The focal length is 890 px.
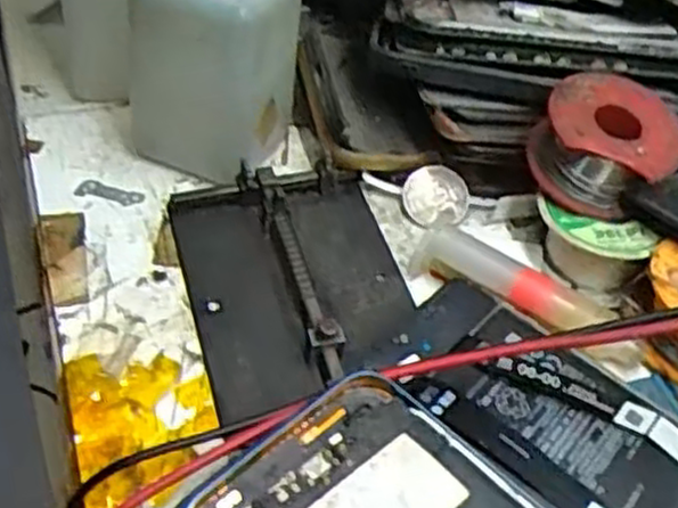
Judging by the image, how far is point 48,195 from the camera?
36.3cm

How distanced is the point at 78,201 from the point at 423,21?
156 mm

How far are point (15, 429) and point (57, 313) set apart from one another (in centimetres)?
141.2

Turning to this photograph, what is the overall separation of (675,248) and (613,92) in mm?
66

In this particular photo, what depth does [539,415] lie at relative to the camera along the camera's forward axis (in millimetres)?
281

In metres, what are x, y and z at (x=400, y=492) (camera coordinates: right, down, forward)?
(0.016, 0.061, 0.226)

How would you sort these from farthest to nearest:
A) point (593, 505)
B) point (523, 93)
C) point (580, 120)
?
point (523, 93)
point (580, 120)
point (593, 505)

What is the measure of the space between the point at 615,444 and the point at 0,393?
4.969 feet

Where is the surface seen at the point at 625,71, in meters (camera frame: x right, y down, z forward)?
(0.116, -0.074, 0.358)

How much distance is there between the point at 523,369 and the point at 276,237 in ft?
0.37

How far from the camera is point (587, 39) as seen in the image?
353mm

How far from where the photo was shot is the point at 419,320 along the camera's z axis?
0.30 metres

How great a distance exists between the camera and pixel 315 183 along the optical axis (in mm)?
367

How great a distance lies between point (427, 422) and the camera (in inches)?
9.69

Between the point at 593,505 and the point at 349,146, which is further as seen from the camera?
the point at 349,146

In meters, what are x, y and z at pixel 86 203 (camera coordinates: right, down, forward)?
(-0.102, -0.020, 0.360)

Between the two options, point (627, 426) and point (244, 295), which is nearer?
point (627, 426)

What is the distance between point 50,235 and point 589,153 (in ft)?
0.68

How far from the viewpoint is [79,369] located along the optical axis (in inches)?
11.76

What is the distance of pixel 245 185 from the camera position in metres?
0.36

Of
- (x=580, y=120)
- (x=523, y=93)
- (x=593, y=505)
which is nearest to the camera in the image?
(x=593, y=505)

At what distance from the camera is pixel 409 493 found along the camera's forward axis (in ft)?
0.74
